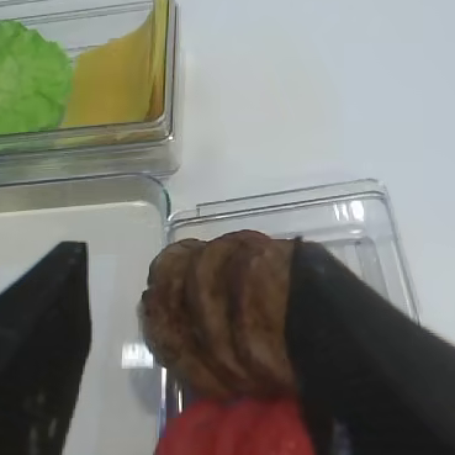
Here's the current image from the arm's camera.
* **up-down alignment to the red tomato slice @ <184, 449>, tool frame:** down 16cm
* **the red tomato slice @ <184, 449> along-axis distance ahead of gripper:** 12cm
